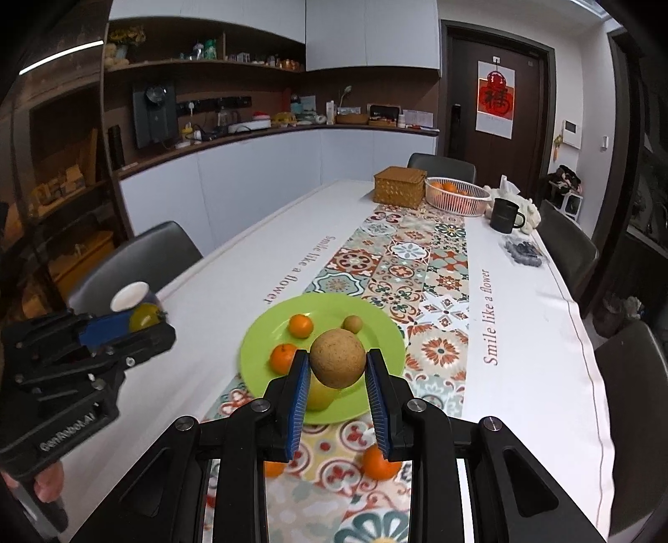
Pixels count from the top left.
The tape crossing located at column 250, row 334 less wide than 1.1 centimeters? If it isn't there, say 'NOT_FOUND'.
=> NOT_FOUND
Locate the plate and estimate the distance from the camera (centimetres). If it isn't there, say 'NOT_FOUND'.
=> column 384, row 338, 34.6 centimeters
